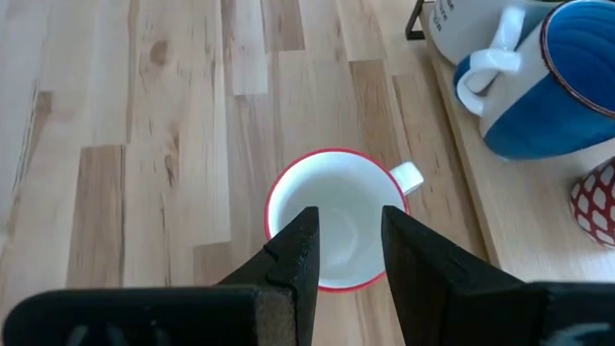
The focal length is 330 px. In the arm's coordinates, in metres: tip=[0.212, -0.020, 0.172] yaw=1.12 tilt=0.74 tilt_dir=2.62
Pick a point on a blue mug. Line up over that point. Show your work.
Blue mug: at (589, 73)
Spot straight below the gripper: (321, 266)
Gap right in the image ≈ 0.184 m
Gap up in the image ≈ 0.122 m
Image right, in the arm's axes = (cos(yaw), sin(yaw)) = (cos(1.12), sin(1.12)) = (0.436, 0.900)
Image up, in the arm's axes = (-sin(yaw), cos(yaw)) = (-0.900, 0.436)
Move = gap right × image right + gap up × image up = 0.184 × (0.436, 0.900) + 0.122 × (-0.900, 0.436) = (-0.030, 0.219) m
Target = tip + move = (0.212, -0.020) + (-0.030, 0.219) = (0.182, 0.199) m
Length of the move = √((-0.030)² + 0.219²) = 0.221 m
Lined up before the move (within 0.02 m)? 0.221 ≥ 0.02, so no
